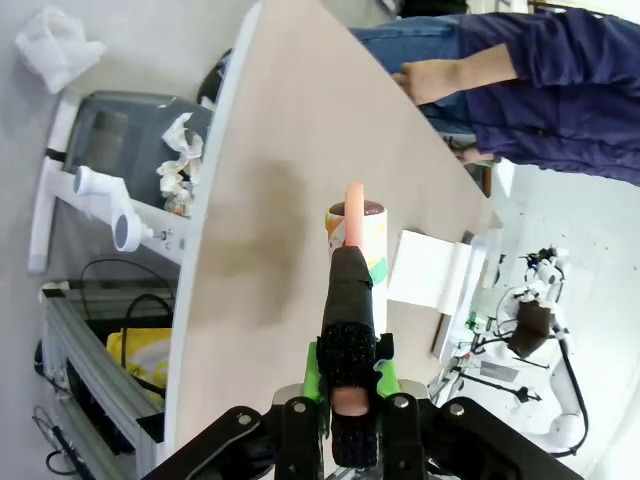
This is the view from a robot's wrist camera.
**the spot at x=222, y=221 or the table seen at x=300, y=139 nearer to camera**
spot at x=222, y=221

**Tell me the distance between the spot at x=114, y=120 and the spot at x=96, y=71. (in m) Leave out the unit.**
0.174

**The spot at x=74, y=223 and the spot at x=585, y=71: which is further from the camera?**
spot at x=74, y=223

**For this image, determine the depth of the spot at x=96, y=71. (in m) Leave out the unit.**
0.777

